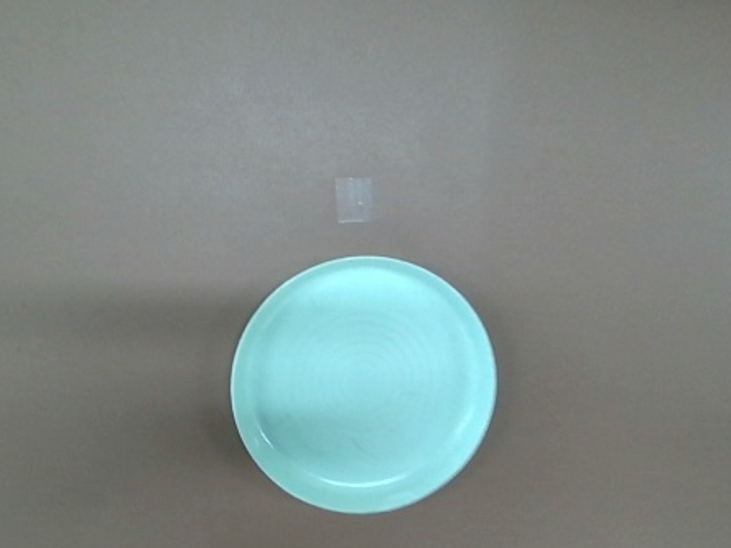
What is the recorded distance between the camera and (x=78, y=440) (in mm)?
434

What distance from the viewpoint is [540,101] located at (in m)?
0.451

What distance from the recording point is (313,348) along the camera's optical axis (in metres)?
0.447

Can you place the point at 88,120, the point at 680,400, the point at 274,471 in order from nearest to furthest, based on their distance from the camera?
the point at 88,120 → the point at 274,471 → the point at 680,400

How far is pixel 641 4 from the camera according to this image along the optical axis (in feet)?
1.487

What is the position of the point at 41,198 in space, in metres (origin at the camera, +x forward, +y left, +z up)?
(0.413, 0.214, 0.050)

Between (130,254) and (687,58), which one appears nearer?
(130,254)

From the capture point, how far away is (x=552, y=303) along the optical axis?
0.470 m

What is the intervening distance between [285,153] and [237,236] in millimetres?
64

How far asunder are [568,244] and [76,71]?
35.2cm

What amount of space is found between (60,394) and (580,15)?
439 mm

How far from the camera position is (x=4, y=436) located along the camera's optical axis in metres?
0.426

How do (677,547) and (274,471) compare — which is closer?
(274,471)

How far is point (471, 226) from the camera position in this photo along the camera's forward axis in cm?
45.5

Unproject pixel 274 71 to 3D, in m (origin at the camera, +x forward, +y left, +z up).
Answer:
(0.425, 0.060, 0.131)

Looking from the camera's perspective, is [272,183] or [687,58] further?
[687,58]

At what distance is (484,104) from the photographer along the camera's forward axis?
1.465 ft

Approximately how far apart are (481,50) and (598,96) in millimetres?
88

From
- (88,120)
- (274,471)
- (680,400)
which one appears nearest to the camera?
(88,120)

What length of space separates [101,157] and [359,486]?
0.956 feet

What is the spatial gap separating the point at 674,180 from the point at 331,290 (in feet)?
0.835

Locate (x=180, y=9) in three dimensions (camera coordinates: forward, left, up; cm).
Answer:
(41.3, 11.9, 16.8)

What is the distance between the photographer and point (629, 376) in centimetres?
48.4
